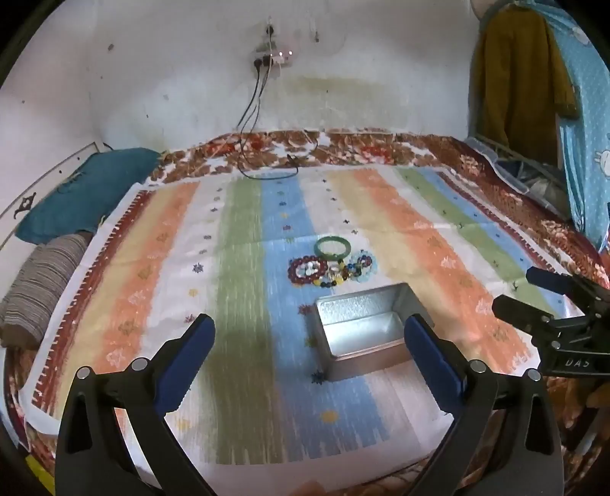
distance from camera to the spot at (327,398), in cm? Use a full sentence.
Relative to the camera, the spot at (327,398) sits at a depth of 24.8 cm.
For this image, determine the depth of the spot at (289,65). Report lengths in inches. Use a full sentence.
The distance from the camera to the spot at (289,65) is 30.9 in.
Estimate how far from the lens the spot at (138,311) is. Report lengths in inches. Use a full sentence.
The depth of the spot at (138,311) is 13.0 in.
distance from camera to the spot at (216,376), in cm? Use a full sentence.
The camera is separated from the spot at (216,376) by 26.3 cm.
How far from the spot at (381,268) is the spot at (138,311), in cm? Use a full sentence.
As the crow flies, the spot at (138,311) to the spot at (381,268) is 46.1 cm.
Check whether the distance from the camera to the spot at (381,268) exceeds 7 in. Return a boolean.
True
